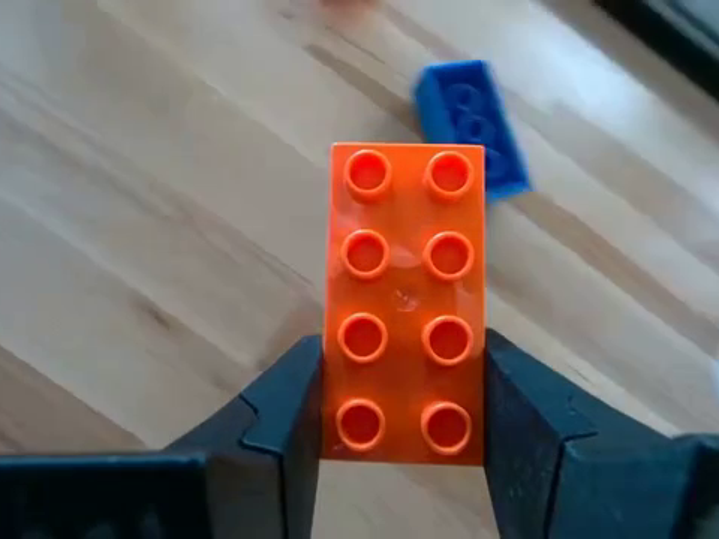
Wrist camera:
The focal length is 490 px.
What distance is pixel (277,62) from the camera at? No need to be exact. Answer in a sentence. -> It's about 23 cm away.
what depth is pixel (712,125) at
No need to be exact. Tell me briefly. -> Depth: 29 cm.
Tell me the distance from the viewpoint to pixel (364,316). No need to be exact. Answer in a sentence. -> Its depth is about 9 cm.
How far does the camera sit from pixel (324,99)? No need to be exact. Answer in a sentence. -> The camera is 23 cm from pixel (324,99).
